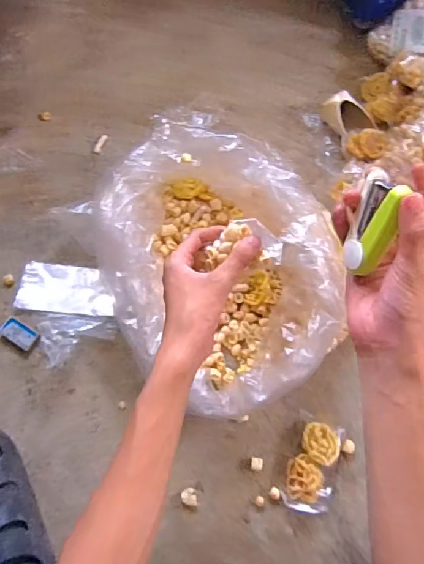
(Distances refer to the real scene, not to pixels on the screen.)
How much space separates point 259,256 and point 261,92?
0.49m

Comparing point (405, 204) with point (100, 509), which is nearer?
point (405, 204)

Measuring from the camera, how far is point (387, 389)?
0.39 meters

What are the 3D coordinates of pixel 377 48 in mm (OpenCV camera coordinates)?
(310, -438, 805)

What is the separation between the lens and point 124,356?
2.298 ft

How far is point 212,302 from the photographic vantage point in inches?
16.71

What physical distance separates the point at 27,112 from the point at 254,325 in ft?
1.80

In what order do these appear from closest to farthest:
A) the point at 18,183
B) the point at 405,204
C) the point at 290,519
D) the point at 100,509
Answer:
the point at 405,204
the point at 100,509
the point at 290,519
the point at 18,183

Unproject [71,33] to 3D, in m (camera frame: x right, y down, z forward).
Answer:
(-0.275, -0.489, 0.835)

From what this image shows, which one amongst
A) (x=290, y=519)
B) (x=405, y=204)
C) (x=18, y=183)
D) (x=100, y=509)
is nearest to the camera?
(x=405, y=204)

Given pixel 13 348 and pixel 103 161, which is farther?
pixel 103 161

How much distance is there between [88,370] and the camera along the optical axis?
687 mm

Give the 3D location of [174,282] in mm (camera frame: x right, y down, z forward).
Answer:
(-35, -3, 438)

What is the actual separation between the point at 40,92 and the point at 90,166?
184 millimetres

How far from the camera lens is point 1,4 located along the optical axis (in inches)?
36.05

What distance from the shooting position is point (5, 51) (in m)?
0.85

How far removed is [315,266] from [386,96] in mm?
409

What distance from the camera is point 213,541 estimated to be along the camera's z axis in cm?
63.7

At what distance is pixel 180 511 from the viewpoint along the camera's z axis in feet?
2.10

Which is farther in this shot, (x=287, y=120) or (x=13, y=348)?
(x=287, y=120)

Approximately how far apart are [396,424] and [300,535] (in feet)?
1.10

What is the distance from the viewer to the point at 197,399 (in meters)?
0.61

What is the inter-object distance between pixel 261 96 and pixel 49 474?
68.9 centimetres
